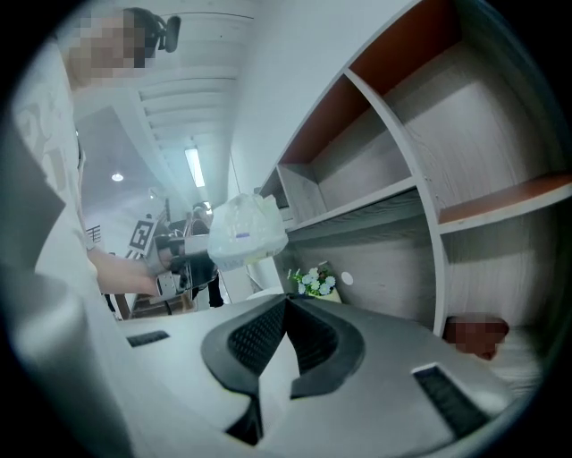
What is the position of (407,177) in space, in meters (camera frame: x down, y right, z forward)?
(-0.101, 0.250, 0.215)

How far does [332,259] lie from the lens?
475 mm

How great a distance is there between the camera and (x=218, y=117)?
147.1cm

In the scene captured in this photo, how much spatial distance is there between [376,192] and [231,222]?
7.93 inches

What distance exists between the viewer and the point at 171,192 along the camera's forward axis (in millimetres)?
2623

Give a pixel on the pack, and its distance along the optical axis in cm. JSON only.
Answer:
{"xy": [247, 231], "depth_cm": 14.4}

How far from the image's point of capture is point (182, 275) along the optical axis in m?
0.211

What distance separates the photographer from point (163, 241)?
0.184 metres

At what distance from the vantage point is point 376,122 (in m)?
0.229

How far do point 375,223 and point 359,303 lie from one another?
293 mm

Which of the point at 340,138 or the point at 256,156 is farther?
the point at 256,156

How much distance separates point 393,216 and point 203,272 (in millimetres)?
421

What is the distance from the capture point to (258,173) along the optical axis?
0.959 meters

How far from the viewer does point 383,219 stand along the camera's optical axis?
0.277 meters

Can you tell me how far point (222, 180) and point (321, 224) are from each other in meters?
3.063

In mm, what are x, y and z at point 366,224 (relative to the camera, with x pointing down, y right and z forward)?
(-4, 210, 321)

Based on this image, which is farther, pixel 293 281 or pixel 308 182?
pixel 293 281

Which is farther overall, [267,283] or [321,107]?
[267,283]
